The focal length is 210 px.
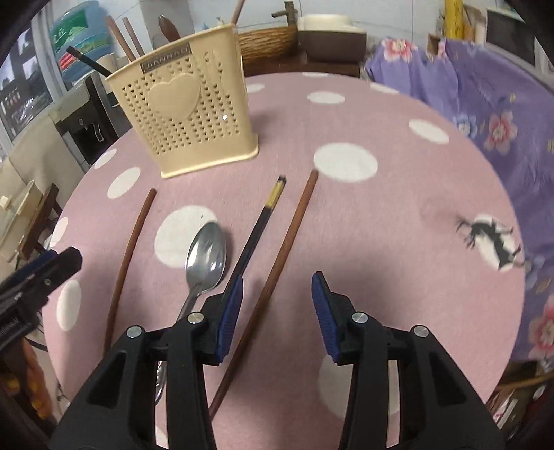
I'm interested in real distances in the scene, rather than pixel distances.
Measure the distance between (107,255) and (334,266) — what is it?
0.24m

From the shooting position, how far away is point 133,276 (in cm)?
16.5

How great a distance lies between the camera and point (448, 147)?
0.22 meters

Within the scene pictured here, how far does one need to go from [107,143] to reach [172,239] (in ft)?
2.93

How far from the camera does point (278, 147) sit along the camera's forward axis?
249 mm

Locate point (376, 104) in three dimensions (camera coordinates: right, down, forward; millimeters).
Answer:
(179, -214, 310)

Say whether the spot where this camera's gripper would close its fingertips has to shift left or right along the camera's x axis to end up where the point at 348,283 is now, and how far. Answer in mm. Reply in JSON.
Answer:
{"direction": "right", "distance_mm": 50}

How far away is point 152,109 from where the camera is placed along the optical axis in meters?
0.17

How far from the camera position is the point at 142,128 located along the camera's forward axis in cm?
18.5

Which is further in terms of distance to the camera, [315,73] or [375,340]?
[315,73]

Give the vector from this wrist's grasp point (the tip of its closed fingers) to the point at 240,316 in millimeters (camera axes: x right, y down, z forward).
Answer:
(-26, 28, 8)

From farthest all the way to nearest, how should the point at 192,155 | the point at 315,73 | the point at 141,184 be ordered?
the point at 315,73, the point at 141,184, the point at 192,155

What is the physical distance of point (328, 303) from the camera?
0.286 ft

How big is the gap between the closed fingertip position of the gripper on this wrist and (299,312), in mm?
27

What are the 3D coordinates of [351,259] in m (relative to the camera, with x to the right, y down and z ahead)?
(0.056, 0.027, 0.151)

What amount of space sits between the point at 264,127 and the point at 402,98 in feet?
1.01

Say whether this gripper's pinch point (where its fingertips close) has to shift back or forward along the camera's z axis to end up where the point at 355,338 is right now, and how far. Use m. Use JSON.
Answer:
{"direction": "back", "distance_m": 0.062}

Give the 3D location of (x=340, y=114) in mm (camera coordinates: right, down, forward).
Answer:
(99, -169, 291)

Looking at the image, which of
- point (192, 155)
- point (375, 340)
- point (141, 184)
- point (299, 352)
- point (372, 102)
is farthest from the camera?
point (372, 102)

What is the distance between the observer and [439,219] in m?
0.16

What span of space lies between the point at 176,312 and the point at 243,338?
0.191 ft

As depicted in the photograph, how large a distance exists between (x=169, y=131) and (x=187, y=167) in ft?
0.18

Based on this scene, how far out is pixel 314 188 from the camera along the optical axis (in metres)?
0.20

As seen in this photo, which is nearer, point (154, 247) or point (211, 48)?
point (211, 48)

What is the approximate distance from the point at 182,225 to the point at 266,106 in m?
0.27

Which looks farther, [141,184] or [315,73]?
[315,73]

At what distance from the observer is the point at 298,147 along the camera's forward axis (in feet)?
0.80
